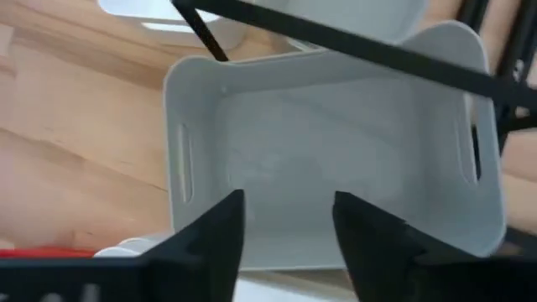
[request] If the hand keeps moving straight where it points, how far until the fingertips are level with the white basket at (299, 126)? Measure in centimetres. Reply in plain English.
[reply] Looking down the gripper's axis, the fingertips are behind the white basket at (299, 126) by 19.0 centimetres.
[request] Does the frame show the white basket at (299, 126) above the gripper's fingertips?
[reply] Yes.
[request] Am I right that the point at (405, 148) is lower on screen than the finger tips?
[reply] No.
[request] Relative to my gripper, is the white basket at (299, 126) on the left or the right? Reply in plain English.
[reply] Compared with the jaws, the white basket at (299, 126) is off to the right.
